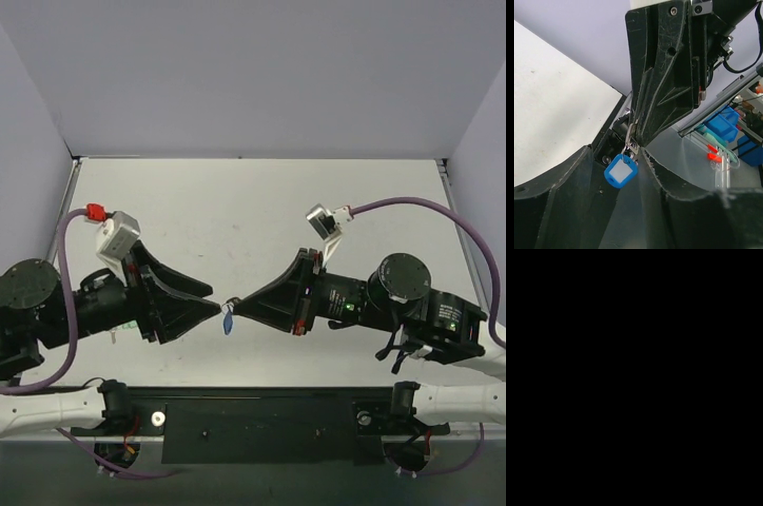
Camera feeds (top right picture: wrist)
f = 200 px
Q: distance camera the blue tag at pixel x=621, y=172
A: About 6.6 inches.
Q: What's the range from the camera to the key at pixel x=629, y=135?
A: Roughly 6.5 inches from the viewpoint.
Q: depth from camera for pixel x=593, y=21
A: Around 30.3 inches.
